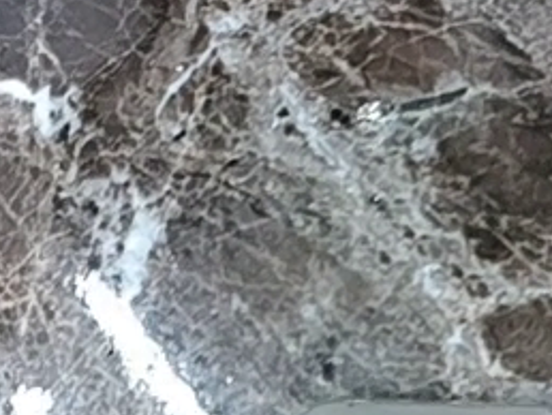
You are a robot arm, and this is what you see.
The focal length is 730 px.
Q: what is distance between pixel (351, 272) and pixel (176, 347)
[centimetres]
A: 3.7cm
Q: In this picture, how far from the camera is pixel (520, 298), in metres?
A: 0.124m
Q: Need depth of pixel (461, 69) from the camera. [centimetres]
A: 13.8cm
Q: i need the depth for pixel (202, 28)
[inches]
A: 6.2in
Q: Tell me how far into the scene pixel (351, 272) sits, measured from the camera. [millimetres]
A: 134mm
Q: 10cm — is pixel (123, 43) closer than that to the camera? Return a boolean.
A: false
